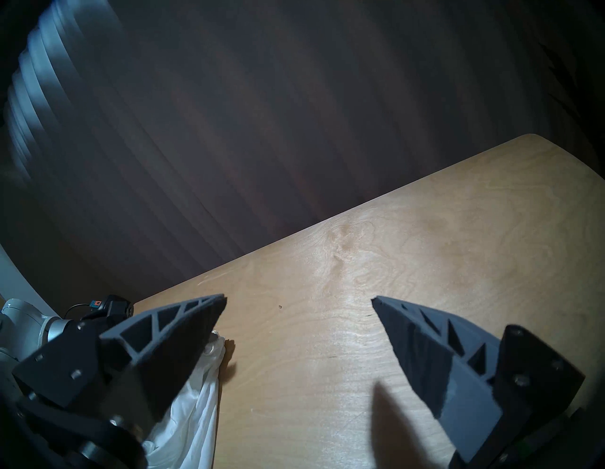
Operator: What distance separates the pants at pixel <193, 409> from the camera? Give it in inches. Tell me briefly.
Robot: The depth is 8.9 in.
Operator: What distance separates the spot at pixel <400, 246> from the camera? Give it in inches. Tell me briefly.
Robot: The depth is 10.4 in.
Operator: What distance separates the spot at pixel <276, 427> from the camera? Give it in inches. Tell me briefly.
Robot: The depth is 6.9 in.
